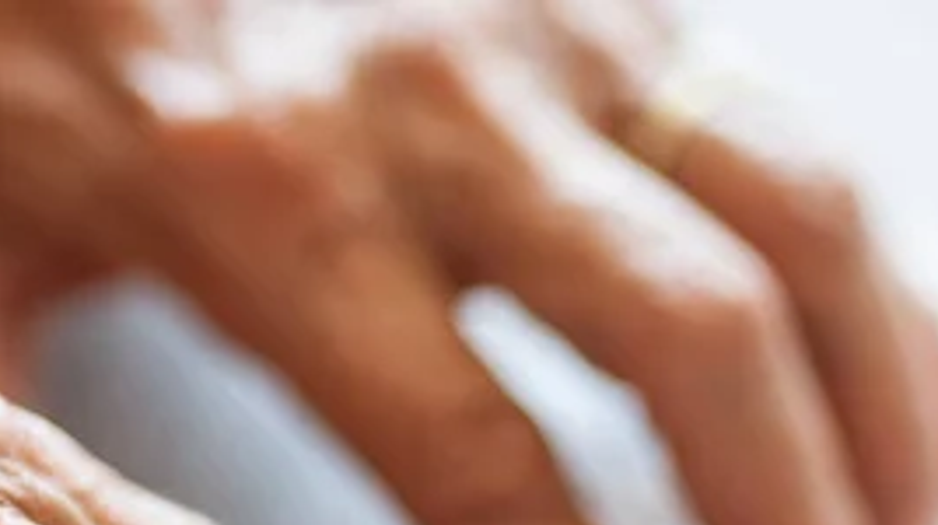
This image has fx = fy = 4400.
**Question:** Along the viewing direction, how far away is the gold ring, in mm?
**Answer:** 476 millimetres

